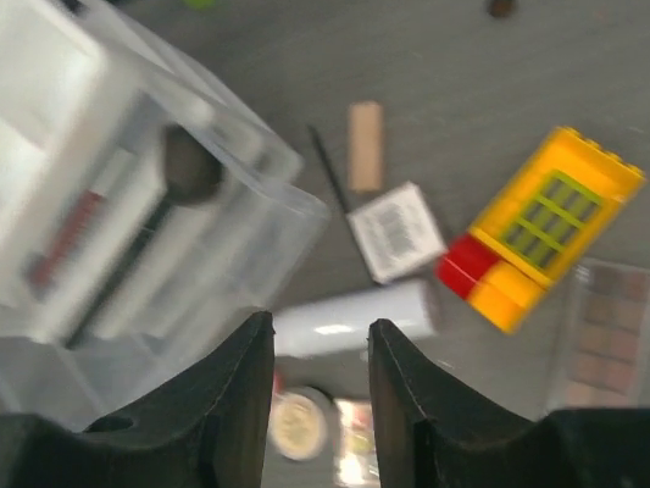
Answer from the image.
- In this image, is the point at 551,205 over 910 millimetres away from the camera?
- No.
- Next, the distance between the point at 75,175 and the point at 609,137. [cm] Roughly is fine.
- Estimated: 36 centimetres.
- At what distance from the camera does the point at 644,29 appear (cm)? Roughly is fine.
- 38 centimetres or so.
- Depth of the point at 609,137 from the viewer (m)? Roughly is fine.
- Depth: 0.38 metres.
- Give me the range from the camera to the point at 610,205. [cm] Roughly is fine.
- Somewhere near 37 centimetres.
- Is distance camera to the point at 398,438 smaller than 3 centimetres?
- No.
